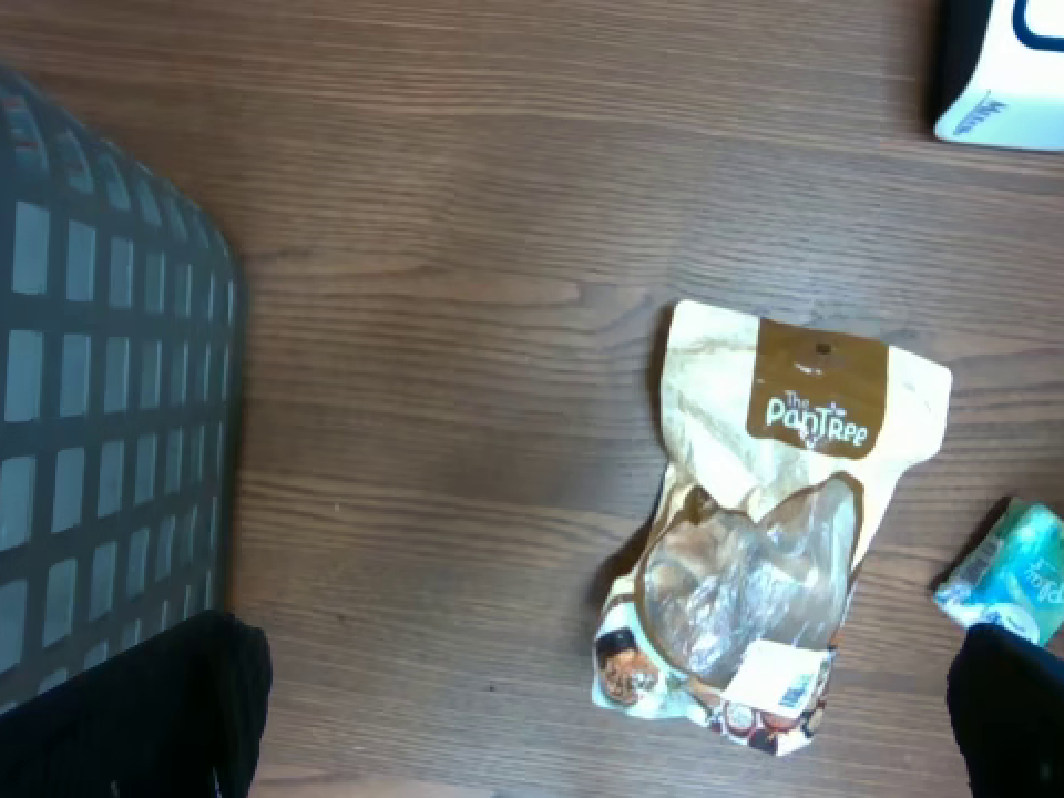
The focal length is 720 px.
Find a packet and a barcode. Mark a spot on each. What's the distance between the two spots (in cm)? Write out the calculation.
Packet: at (801, 408), depth ≈ 35.3 cm
Barcode: at (796, 690), depth ≈ 37.3 cm
Difference across the image ≈ 14.7 cm
Depth difference = 37.3 − 35.3 = 2.0 cm
Total distance = √(difference across the image² + depth difference²) = √(14.7² + 2.0²) = 14.8 cm
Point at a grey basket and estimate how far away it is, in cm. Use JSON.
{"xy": [67, 291], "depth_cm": 22.4}
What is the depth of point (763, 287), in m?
0.395
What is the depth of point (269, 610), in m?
0.395
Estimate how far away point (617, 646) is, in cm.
36.2
